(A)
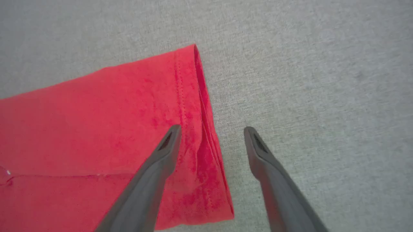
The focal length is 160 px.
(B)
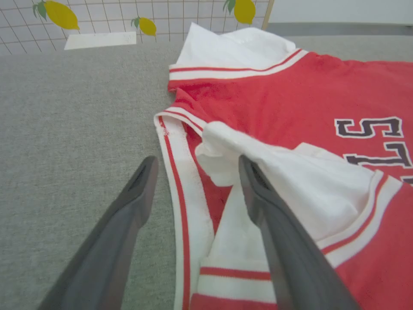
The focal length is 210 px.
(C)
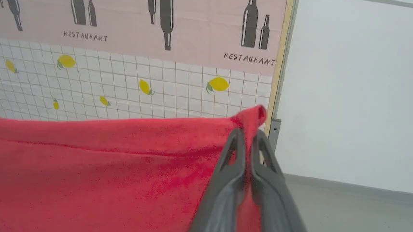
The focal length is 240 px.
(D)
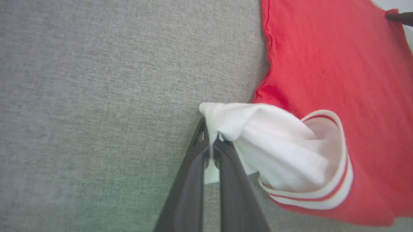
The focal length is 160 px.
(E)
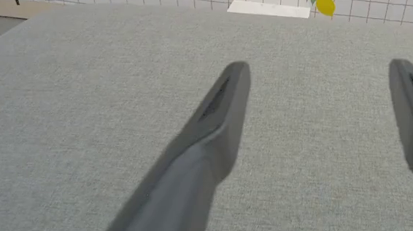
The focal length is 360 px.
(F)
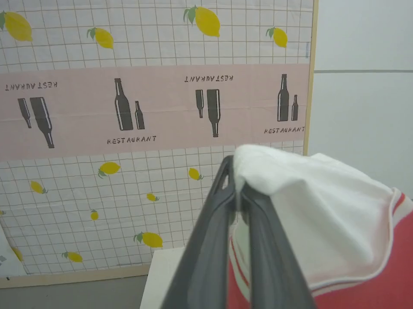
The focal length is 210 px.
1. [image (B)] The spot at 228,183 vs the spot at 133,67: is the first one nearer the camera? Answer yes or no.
yes
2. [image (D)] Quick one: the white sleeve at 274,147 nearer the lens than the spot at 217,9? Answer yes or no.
yes
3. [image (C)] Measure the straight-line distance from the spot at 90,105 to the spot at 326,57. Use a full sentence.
A string stretched from the spot at 90,105 to the spot at 326,57 would measure 95.3 centimeters.
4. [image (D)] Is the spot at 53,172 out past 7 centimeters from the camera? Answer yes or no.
yes
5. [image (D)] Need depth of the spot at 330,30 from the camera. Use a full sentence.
The distance between the camera and the spot at 330,30 comes out to 18.3 centimeters.
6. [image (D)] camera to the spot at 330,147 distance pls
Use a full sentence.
Looking through the camera, the spot at 330,147 is about 8.9 centimeters away.
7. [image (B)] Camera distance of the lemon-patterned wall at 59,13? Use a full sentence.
By my estimate, the lemon-patterned wall at 59,13 is 56.5 centimeters from the camera.
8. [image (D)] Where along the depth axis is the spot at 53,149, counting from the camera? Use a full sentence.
The spot at 53,149 has a depth from the camera of 9.0 centimeters.
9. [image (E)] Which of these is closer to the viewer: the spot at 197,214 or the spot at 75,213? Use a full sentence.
Of the two, the spot at 197,214 and the spot at 75,213, the one nearest the camera is the spot at 197,214.
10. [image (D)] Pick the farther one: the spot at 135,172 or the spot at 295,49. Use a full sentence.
Between the spot at 135,172 and the spot at 295,49, the one lying at greater depth is the spot at 295,49.
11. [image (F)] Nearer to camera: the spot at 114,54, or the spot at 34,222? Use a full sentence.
Comparing the spot at 114,54 with the spot at 34,222, the nearer to the camera is the spot at 114,54.
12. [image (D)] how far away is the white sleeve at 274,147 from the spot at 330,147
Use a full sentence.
The Euclidean distance from the spot at 330,147 to the white sleeve at 274,147 measures 3.6 centimeters.
